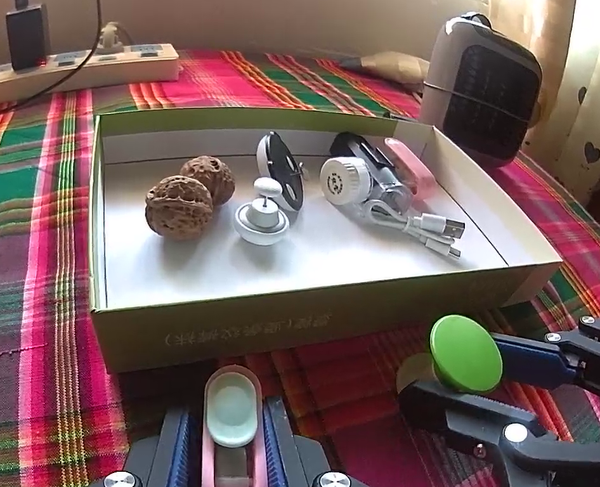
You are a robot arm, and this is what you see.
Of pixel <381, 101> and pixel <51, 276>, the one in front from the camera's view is pixel <51, 276>.
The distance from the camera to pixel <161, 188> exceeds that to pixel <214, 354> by 29 mm.
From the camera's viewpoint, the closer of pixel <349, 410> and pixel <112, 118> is pixel <349, 410>.
